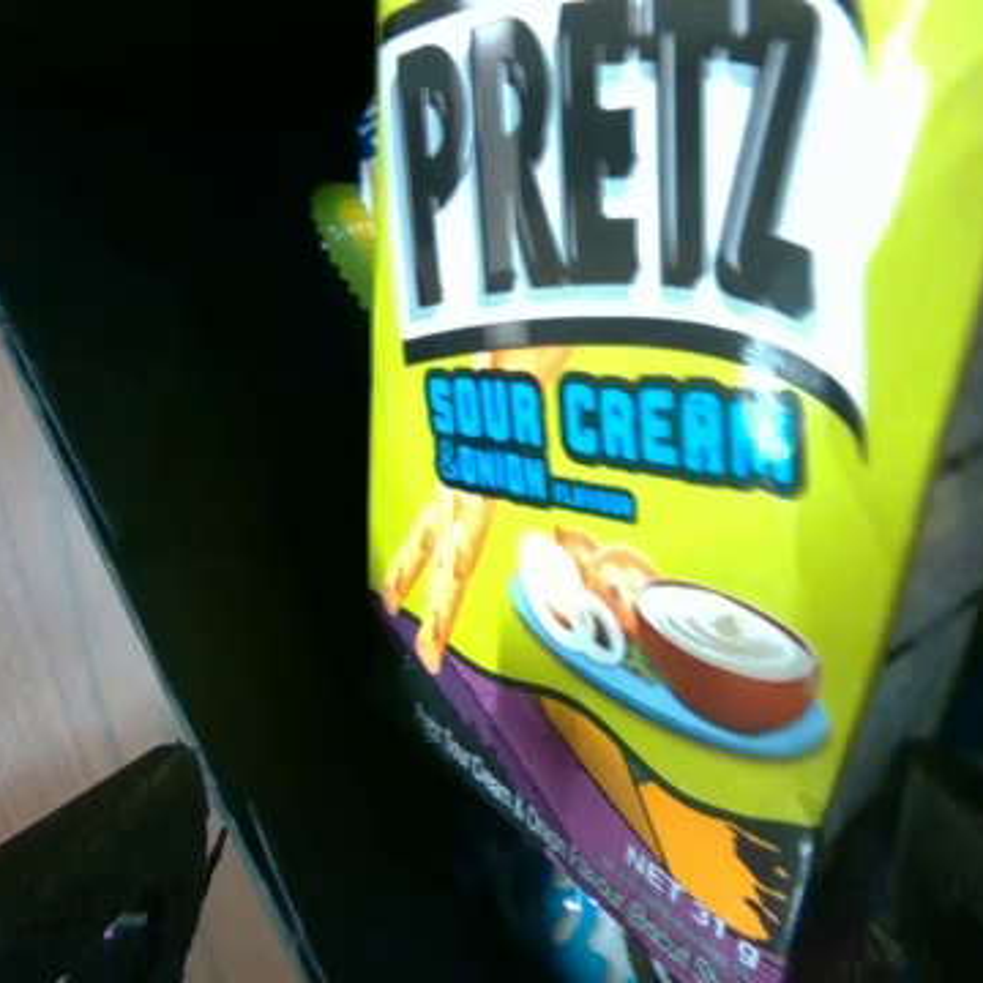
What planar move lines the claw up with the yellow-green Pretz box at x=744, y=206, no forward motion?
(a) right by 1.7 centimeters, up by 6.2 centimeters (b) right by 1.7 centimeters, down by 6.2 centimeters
a
